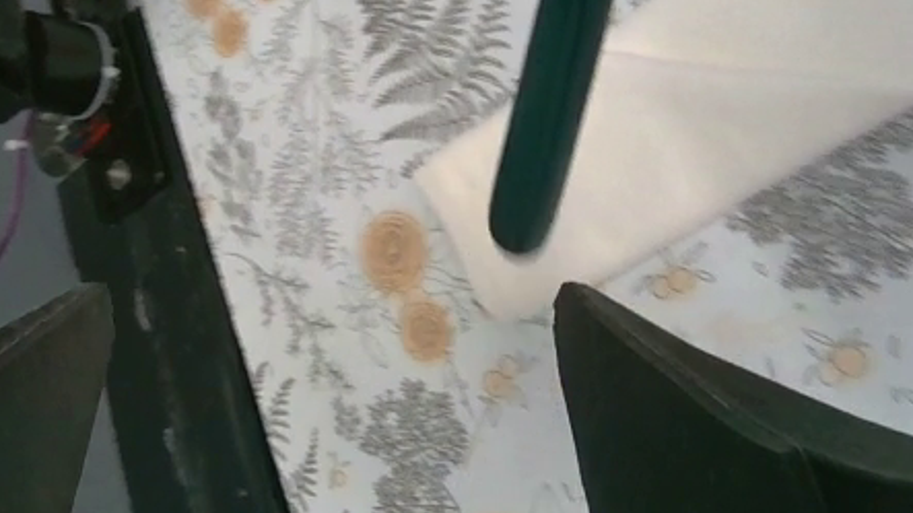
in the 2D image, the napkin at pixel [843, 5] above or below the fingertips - above
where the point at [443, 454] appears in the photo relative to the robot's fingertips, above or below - below
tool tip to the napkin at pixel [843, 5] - 24 cm
